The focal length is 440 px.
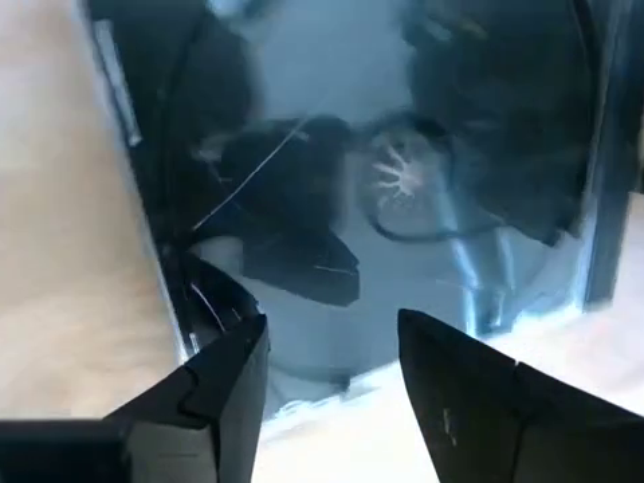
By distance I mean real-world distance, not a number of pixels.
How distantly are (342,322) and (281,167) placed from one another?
1.88 inches

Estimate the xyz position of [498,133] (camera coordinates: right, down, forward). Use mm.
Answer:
(47, -29, 119)

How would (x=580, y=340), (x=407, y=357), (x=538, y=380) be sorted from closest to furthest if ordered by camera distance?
(x=538, y=380) < (x=407, y=357) < (x=580, y=340)

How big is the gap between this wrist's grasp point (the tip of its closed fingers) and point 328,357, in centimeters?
1.9

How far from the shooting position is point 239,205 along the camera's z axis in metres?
0.10

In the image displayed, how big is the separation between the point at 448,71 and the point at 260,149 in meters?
0.05

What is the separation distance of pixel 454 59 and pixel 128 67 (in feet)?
0.24

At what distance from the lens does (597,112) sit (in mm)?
130

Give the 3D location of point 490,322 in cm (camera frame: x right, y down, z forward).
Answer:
(5.5, 2.7, 14.6)

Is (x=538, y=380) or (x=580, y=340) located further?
(x=580, y=340)

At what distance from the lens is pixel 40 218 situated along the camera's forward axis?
0.08 metres

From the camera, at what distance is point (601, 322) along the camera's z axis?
0.17 m

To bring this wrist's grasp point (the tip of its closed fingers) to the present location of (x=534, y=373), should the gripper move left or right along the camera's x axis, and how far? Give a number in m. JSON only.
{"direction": "right", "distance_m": 0.033}

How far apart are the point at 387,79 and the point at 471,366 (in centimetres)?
6.5

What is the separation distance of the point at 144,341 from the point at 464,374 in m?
0.07

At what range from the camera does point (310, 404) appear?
128 millimetres

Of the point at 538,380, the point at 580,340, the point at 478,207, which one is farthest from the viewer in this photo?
the point at 580,340

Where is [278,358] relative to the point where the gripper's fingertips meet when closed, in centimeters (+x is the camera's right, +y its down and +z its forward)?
(-1.4, 1.2, 0.7)

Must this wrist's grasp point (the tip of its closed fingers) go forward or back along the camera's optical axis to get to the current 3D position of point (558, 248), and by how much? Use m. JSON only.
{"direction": "forward", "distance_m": 0.036}

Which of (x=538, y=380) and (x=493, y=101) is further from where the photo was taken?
(x=493, y=101)

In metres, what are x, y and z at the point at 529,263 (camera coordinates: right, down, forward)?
(0.065, 0.007, 0.142)

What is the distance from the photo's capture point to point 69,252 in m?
0.09

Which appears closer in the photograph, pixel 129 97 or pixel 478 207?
pixel 129 97

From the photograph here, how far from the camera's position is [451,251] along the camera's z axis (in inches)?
5.01

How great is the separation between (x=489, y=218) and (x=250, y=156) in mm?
73

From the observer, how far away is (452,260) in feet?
0.42

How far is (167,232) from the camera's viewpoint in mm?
93
